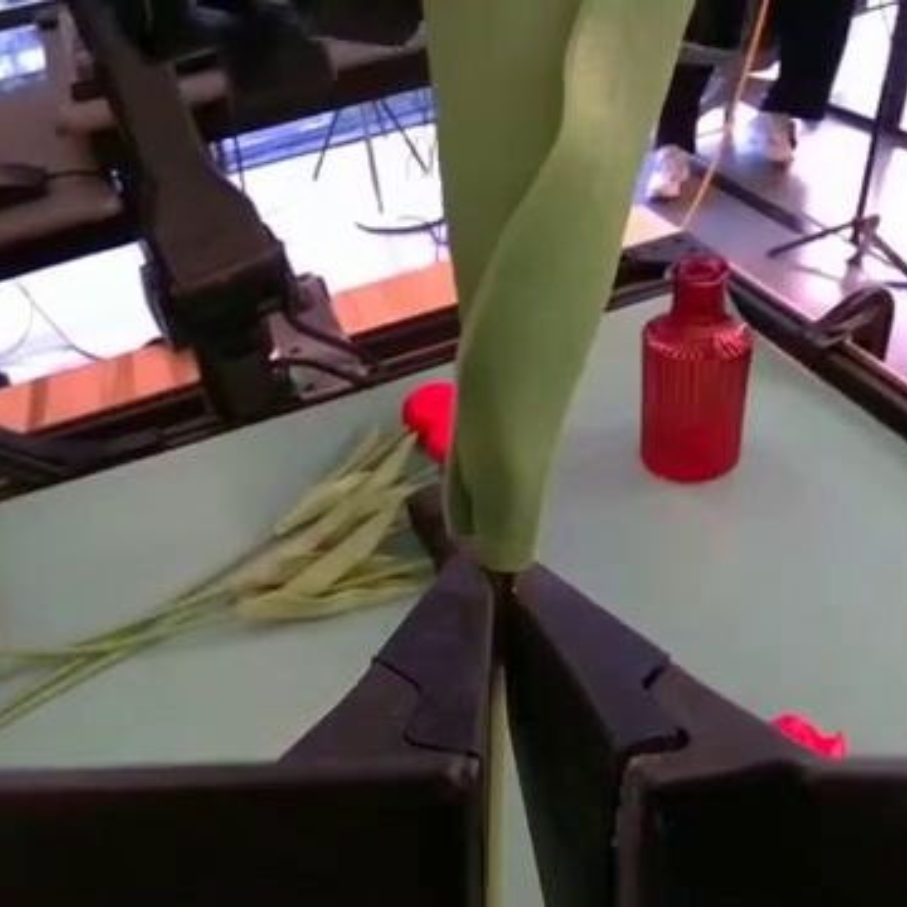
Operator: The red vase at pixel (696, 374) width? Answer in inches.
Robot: Around 2.3 inches across.
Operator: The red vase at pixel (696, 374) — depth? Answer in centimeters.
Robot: It's 44.0 centimeters away.
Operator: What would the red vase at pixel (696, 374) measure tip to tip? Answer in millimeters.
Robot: I make the red vase at pixel (696, 374) about 133 millimeters.
